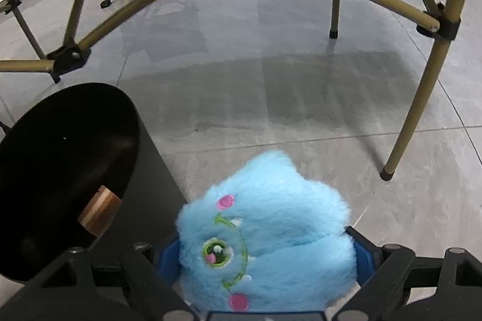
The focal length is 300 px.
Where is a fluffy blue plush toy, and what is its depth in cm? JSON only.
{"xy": [270, 232], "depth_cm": 11.1}
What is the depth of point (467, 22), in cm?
79.4
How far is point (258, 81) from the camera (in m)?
0.64
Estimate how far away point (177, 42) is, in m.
0.74
